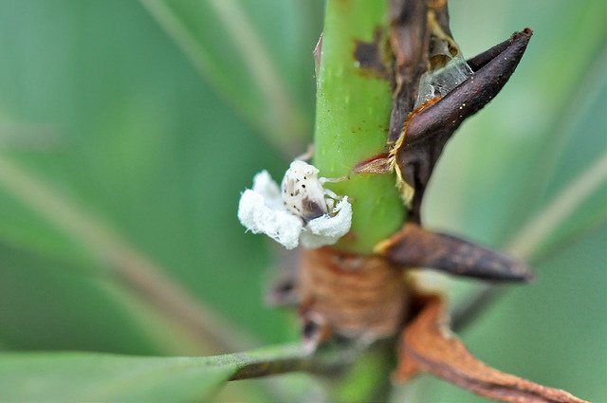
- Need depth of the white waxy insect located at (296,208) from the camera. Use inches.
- 2.8 inches.
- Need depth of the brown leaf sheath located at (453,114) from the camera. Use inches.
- 2.6 inches.
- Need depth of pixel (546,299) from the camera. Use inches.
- 4.2 inches.
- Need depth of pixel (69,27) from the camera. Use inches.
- 4.2 inches.
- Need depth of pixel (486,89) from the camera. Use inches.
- 2.6 inches.
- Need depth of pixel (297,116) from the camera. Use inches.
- 4.0 inches.
